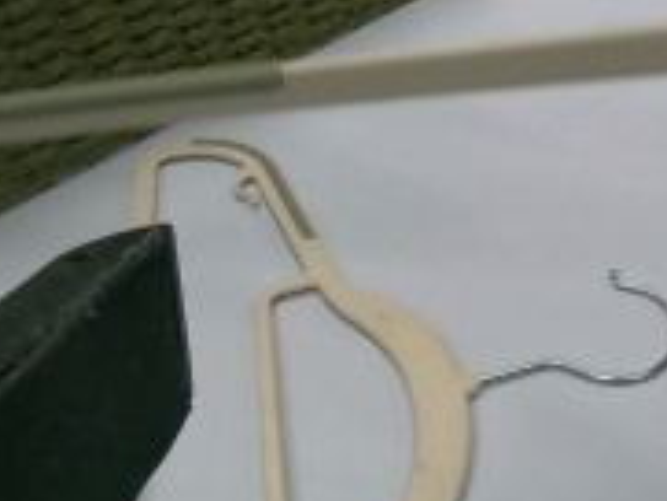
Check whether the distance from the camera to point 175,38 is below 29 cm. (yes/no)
no
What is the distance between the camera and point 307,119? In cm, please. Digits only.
44.3
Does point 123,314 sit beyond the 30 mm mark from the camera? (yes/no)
yes
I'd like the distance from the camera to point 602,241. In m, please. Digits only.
0.317
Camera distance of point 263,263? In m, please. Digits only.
0.361
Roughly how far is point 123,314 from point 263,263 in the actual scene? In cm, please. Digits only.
27.8
